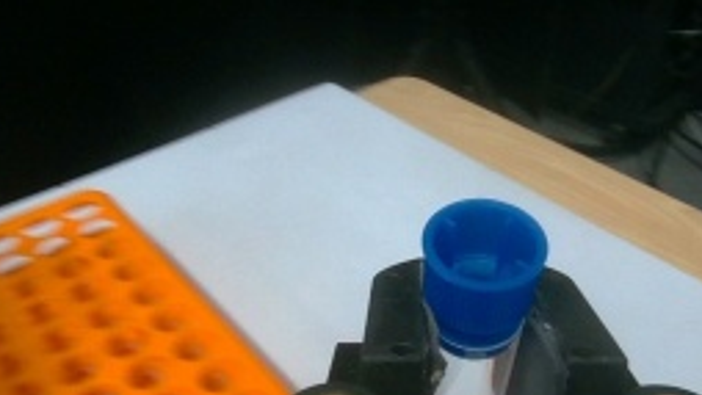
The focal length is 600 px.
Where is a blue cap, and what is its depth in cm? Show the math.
Location: (485, 241)
Edge pixels: (485, 200), (485, 352)
Size in the image = 352 − 200 = 152 px
True size ≈ 1.9 cm
Depth = focal length × true size / size in the image = 600 × 1.9 / 152 = 7.5 cm
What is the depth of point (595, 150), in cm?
161.7
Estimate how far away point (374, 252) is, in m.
0.388
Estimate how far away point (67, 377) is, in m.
0.259
